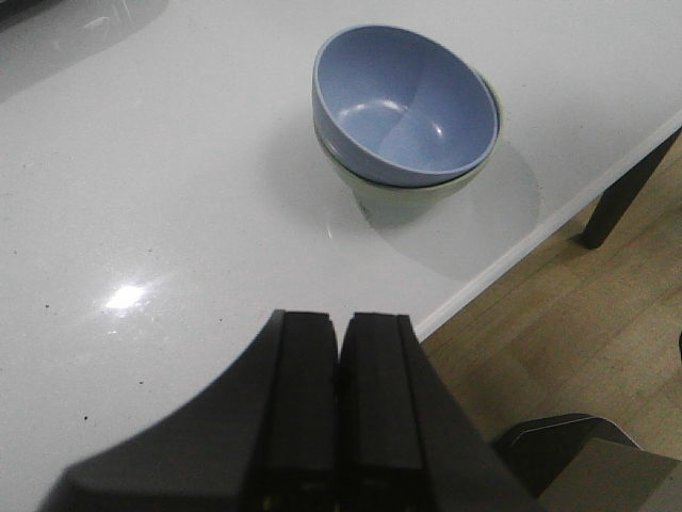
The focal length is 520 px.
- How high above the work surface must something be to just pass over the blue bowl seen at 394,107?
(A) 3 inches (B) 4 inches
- B
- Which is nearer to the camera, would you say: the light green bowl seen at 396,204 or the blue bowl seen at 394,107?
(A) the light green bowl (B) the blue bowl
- A
